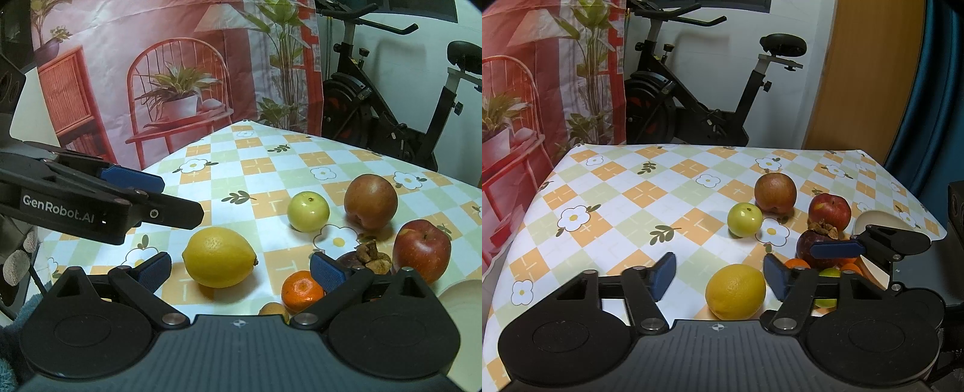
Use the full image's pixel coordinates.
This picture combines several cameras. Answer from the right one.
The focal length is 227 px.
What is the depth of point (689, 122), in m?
1.09
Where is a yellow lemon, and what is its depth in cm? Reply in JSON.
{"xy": [736, 292], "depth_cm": 18.3}
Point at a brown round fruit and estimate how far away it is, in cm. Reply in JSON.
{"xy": [775, 191], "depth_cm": 31.0}
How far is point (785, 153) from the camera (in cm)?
52.3
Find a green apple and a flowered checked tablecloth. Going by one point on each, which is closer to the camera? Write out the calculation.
Green apple: pixel (745, 219), depth ≈ 27.6 cm
Flowered checked tablecloth: pixel (632, 192), depth ≈ 34.2 cm
Compare the depths: 27.6 < 34.2
Closer to the camera: green apple
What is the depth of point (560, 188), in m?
0.33
